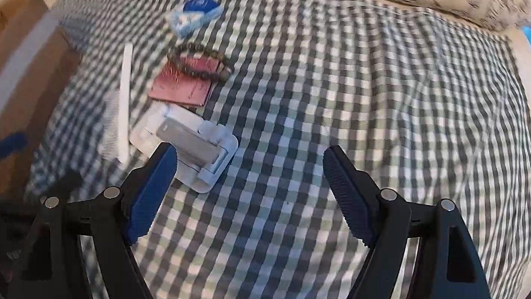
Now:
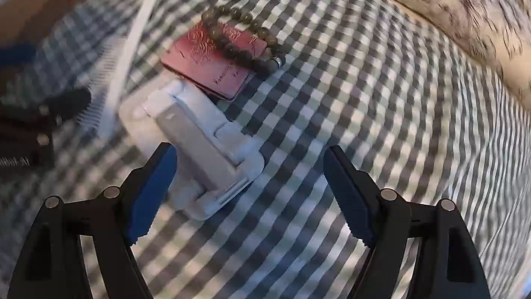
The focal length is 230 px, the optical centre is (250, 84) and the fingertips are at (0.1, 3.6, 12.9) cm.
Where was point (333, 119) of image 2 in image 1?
[279, 95]
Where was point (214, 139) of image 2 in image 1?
[198, 134]
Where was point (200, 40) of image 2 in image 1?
[171, 74]
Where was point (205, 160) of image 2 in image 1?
[196, 150]
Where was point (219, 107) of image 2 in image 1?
[197, 114]
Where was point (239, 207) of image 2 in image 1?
[230, 175]
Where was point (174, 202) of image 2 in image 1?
[184, 185]
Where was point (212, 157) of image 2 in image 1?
[201, 146]
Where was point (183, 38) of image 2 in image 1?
[159, 76]
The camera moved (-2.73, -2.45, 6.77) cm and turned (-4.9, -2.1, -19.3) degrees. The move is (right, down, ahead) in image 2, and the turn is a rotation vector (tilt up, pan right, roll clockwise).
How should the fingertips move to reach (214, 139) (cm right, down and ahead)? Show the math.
Same point in image 1: (198, 134)
Lens distortion: small
With the camera's turn undone = (198, 134) rotated by (4.9, 2.1, 19.3) degrees = (197, 96)
Shift in y = 96 - 139 = -43 px
Pixels from centre = 96 - 84 = 12 px
Depth = (focal length * move down - pixels from centre * move ahead) / shift = (230 * (-2.45) - 12 * 6.77) / (-43) = (-563.5 - 81.24) / (-43) = -644.74 / (-43) = 15.0 cm
Right of the camera = (x - centre x) * depth / focal length = (214 - 250) * 15.0 / 230 = -2.3 cm
Down from the camera = (y - centre y) * depth / focal length = (139 - 84) * 15.0 / 230 = 3.6 cm
From the fingertips = (right, down, depth) - fingertips = (-2.3, 3.6, 15.0) - (0.1, 3.6, 12.9) = (-2.4, 0.0, 2.1) cm
Is that point where the fingertips would close? no
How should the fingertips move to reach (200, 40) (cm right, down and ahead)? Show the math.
Same point in image 1: (171, 74)
Lens distortion: too large to triangulate
Estimated depth ≈ 18.5 cm
Right of the camera ≈ -4.2 cm
Down from the camera ≈ -3.7 cm
From the fingertips = (right, down, depth) - fingertips = (-4.2, -3.7, 18.5) - (0.1, 3.6, 12.9) = (-4.3, -7.3, 5.6) cm
Is that point where the fingertips would close? no
